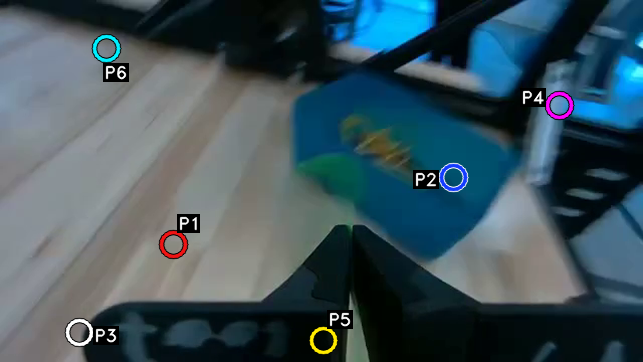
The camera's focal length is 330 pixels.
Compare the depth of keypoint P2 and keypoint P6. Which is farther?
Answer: Looks like keypoint P6.
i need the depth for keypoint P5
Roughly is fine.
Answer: Maybe 36 mm.
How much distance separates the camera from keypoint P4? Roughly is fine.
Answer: It's 397 mm away.
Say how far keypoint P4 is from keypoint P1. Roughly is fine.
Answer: Just about 454 mm.
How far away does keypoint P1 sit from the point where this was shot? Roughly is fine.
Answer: 239 mm, roughly.
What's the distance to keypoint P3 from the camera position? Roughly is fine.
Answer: About 187 mm.
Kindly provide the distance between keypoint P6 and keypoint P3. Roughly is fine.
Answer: Approximately 385 mm.
